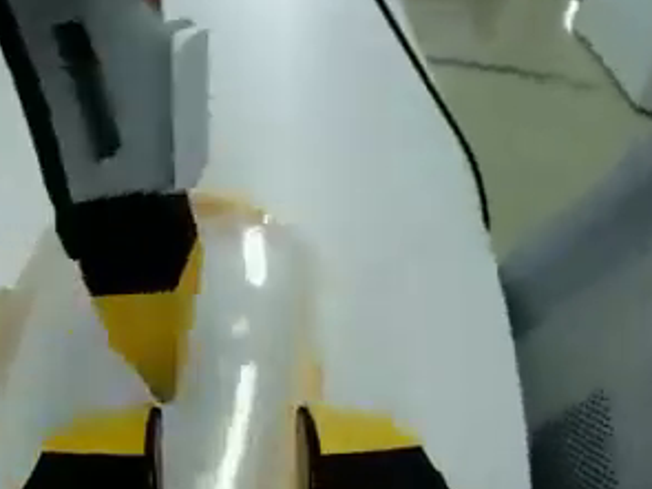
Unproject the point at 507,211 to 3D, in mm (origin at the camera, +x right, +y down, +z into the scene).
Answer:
(603, -93, 1470)

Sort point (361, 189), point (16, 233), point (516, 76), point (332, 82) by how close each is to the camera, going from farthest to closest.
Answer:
point (516, 76)
point (332, 82)
point (361, 189)
point (16, 233)

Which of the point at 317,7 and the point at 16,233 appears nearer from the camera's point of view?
the point at 16,233

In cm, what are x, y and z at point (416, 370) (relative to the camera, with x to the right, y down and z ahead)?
(4.8, 6.4, 23.1)

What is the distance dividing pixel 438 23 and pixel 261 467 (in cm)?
242.7

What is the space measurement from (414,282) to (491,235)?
1233 millimetres

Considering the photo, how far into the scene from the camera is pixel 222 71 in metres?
0.359

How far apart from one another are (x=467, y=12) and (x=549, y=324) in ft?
8.453

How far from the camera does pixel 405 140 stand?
335 millimetres

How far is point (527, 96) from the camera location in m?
1.908

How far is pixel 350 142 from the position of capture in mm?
326

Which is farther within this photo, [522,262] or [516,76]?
[516,76]

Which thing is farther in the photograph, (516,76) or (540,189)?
(516,76)

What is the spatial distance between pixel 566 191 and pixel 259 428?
1684 mm

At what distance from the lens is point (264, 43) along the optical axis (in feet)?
1.294

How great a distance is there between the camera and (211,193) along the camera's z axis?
10.99 inches

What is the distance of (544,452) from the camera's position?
23.5 centimetres

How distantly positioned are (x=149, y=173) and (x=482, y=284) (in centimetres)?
22.9

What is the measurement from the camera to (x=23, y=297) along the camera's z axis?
0.685 ft

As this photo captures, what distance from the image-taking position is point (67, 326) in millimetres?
206

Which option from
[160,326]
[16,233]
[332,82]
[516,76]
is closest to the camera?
[160,326]

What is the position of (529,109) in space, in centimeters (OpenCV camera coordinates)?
(90.4, -54.2, 184.6)

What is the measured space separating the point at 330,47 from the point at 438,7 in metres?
2.307
